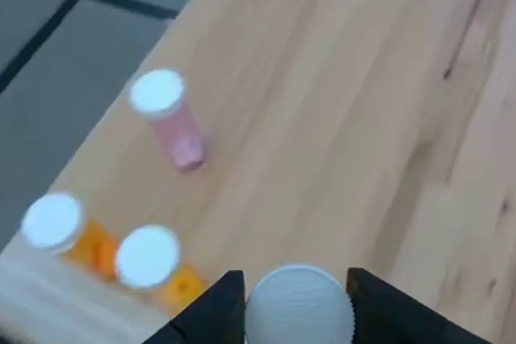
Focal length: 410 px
Query: To move the pink bottle at (x=158, y=87) farther from the frame's centre, would a left or right pan of the camera help? Format: JSON
Result: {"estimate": "right"}
Query: Facing the lens head-on, would the white cap at (x=147, y=256) be off to your left or right? Format: JSON
Result: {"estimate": "right"}
Query: If something struck the pink bottle at (x=158, y=87) on its left as seen in the photo, would the pink bottle at (x=158, y=87) move toward the edge or the middle of the frame? Format: JSON
Result: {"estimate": "the middle"}
